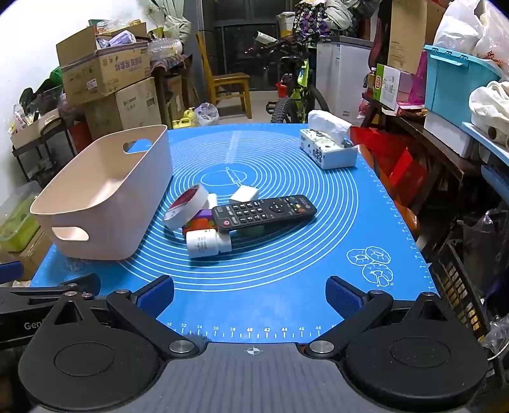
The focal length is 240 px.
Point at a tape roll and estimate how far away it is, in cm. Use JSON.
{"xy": [191, 201], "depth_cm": 33.5}
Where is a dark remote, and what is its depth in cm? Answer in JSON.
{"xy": [239, 215], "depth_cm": 32.7}
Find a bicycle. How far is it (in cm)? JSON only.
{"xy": [292, 63], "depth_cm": 90.6}
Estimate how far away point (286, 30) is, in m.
1.847
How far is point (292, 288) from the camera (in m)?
0.284
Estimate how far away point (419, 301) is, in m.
0.073
